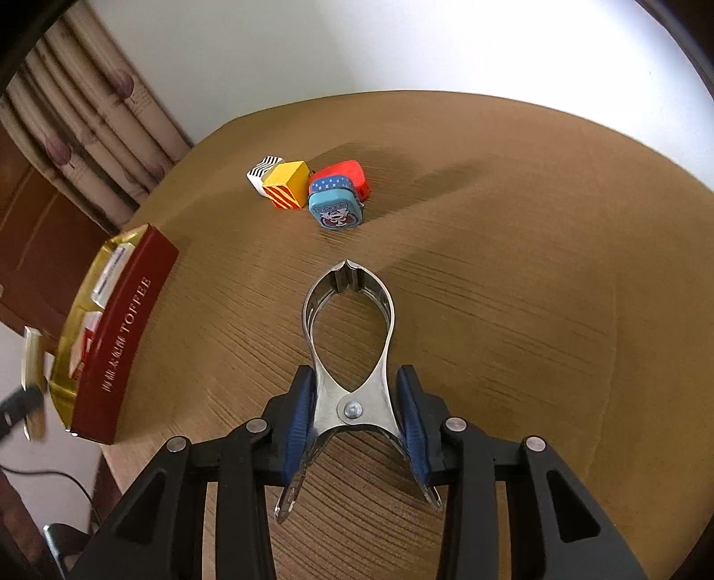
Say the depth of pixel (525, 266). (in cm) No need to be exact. 13 centimetres
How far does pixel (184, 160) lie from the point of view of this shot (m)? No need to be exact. 0.47 metres
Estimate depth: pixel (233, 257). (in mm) 215 millimetres
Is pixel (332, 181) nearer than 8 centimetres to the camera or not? no
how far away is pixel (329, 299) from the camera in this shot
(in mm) 159 millimetres
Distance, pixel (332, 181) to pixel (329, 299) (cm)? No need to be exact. 8 centimetres
